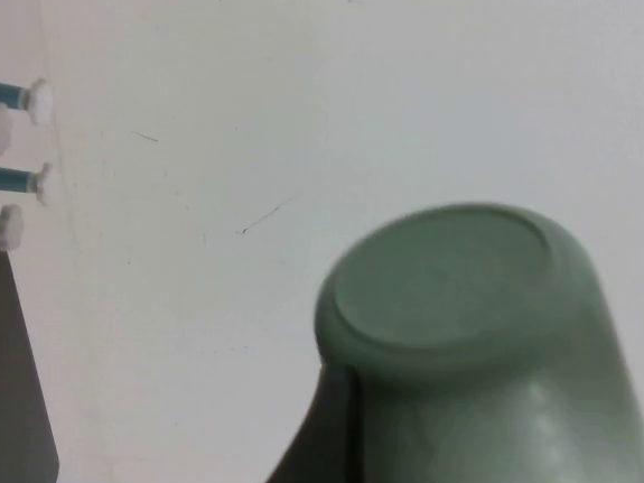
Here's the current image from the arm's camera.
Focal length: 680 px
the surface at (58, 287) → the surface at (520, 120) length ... 57.5cm
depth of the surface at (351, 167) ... 70.0cm
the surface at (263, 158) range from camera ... 71.3cm
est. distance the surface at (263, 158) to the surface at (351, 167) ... 9.3cm
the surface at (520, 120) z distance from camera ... 63.5cm
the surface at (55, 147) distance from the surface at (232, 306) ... 26.8cm
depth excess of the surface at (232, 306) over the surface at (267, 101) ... 14.5cm
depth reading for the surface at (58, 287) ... 84.4cm
